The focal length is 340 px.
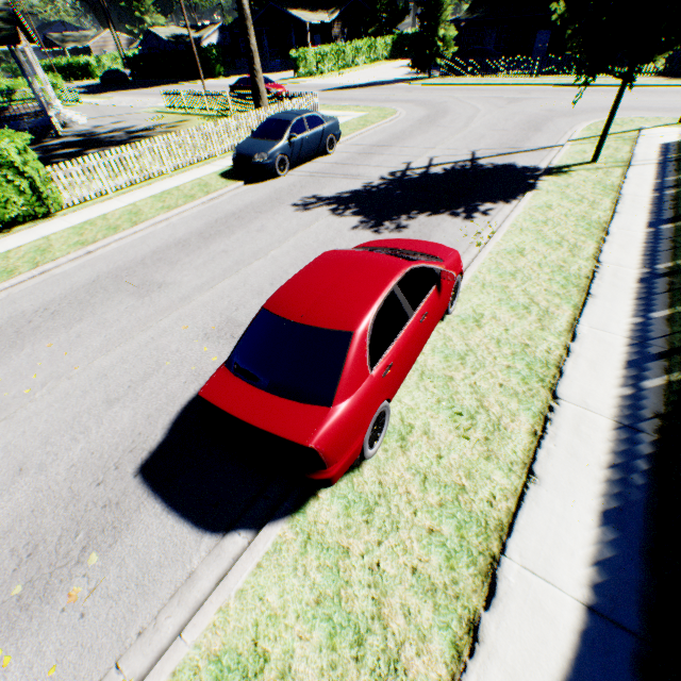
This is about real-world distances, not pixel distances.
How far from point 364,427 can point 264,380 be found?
116 centimetres

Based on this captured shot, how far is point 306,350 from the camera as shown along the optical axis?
3.55m

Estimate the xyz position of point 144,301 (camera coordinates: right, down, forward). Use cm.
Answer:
(-411, -81, 712)

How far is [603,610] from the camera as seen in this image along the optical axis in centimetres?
294

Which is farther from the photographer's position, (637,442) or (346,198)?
(346,198)

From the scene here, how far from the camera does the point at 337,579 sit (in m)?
3.23

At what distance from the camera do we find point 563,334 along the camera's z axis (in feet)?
17.7

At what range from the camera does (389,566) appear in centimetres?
327

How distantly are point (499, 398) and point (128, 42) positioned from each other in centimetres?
11007

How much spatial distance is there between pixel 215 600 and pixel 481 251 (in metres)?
7.45

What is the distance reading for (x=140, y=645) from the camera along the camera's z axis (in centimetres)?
307

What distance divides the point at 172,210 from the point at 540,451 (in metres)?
11.4

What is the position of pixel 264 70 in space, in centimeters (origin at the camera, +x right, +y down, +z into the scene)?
(-1076, -3815, 4816)

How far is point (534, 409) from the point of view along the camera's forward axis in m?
4.44

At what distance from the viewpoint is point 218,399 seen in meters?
3.57

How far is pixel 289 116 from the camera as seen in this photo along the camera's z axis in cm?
1264

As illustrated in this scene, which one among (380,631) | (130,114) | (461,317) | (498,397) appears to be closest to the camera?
(380,631)

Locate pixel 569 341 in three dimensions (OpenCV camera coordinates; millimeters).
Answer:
(3572, 8, 5305)

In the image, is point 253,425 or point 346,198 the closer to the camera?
point 253,425

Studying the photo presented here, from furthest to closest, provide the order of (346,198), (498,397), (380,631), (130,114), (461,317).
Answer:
(130,114)
(346,198)
(461,317)
(498,397)
(380,631)

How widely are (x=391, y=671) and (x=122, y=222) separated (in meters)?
11.8

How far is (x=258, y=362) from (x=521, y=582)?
3.29m
